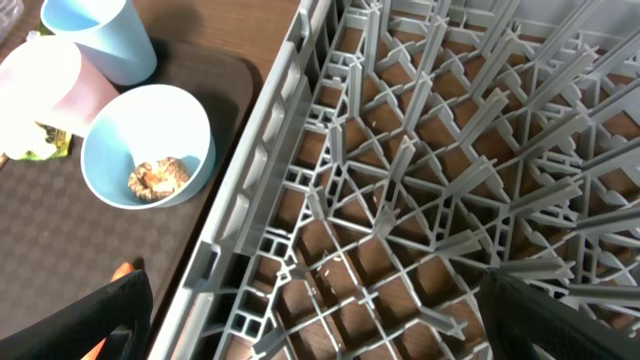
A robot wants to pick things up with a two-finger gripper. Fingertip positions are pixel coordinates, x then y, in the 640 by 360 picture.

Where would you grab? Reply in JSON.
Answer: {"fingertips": [[530, 244], [548, 296]]}

